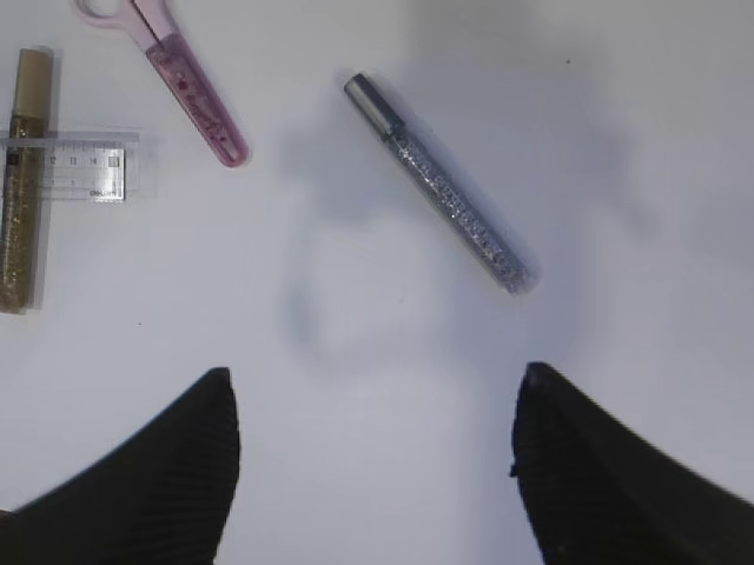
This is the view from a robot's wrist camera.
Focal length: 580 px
Along the gripper's pointing direction, would the silver glue stick at (442, 186) lie beyond a 30 centimetres advance?
No
Does aligning the hand with the silver glue stick at (442, 186) involve moving right?
Yes
